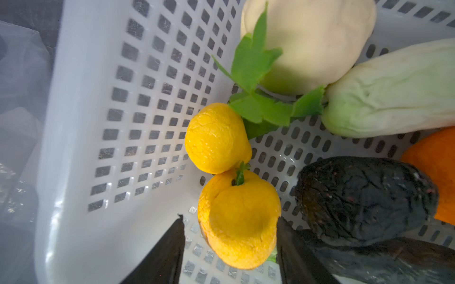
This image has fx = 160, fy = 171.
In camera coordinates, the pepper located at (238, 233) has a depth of 9.9cm.
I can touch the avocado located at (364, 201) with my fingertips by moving 7.7cm to the right, 1.6cm up and 0.3cm forward.
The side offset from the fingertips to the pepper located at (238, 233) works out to 0.7cm to the right.
